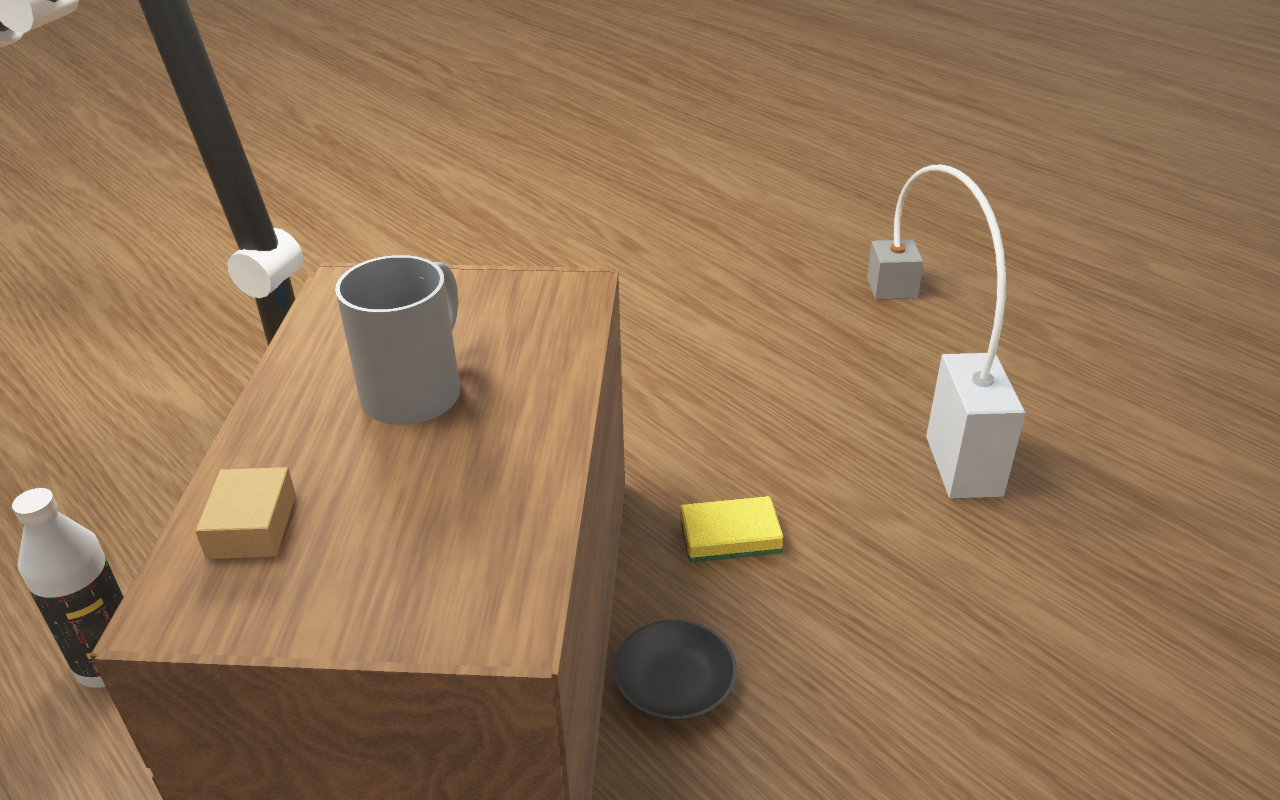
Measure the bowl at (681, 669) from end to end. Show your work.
Real size: about 10.8 cm
Edges: (614, 669), (736, 669)
Size in the image = 736 - 614 = 122 px
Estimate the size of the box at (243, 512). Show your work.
Real size: about 5.6 cm
Edges: (202, 514), (290, 511)
Size in the image = sqrt((290 - 202)^2 + (514 - 511)^2) = 88 px
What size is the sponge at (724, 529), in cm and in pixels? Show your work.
Real size: about 9.7 cm
Edges: (683, 533), (778, 524)
Size in the image = sqrt((778 - 683)^2 + (533 - 524)^2) = 95 px
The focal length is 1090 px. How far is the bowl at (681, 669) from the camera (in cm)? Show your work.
Distance = focal length * real size / size in the image = 1090 * 10.8 / 122 = 96.5 cm
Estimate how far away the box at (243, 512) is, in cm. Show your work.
Distance = focal length * real size / size in the image = 1090 * 5.6 / 88 = 69.4 cm
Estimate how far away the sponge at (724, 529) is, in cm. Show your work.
Distance = focal length * real size / size in the image = 1090 * 9.7 / 95 = 111.3 cm
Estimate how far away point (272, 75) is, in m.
2.141
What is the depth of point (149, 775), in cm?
91.0
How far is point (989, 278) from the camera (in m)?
1.508
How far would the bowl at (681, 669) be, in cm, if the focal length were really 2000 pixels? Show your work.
Distance = focal length * real size / size in the image = 2000 * 10.8 / 122 = 177.0 cm
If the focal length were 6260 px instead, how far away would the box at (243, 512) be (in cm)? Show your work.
Distance = focal length * real size / size in the image = 6260 * 5.6 / 88 = 398.4 cm
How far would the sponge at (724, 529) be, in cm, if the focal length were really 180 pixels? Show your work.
Distance = focal length * real size / size in the image = 180 * 9.7 / 95 = 18.4 cm
